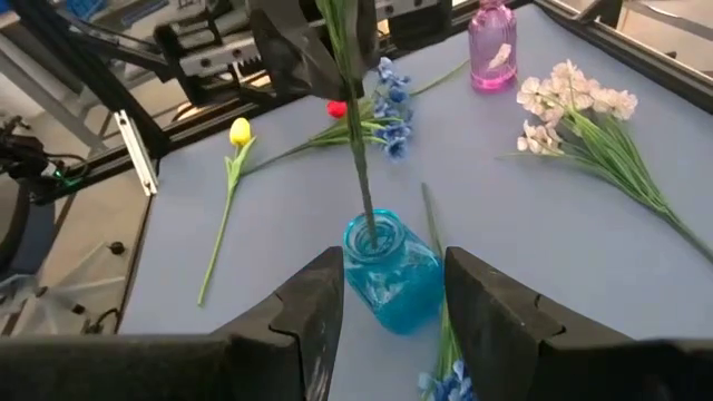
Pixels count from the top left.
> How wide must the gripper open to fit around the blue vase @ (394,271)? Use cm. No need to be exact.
My estimate is 6 cm.
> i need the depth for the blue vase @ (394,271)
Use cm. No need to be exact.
About 27 cm.
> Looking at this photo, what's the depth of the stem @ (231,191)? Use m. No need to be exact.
Roughly 0.55 m.
